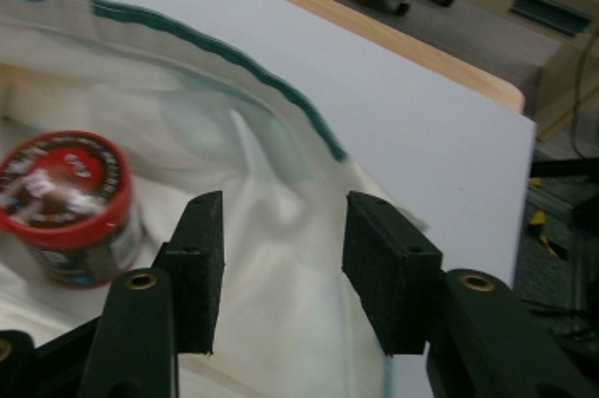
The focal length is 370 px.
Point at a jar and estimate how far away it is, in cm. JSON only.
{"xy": [62, 209], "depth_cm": 16.7}
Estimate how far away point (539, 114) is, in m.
1.39
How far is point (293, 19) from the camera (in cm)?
43.2
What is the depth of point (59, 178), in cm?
17.4
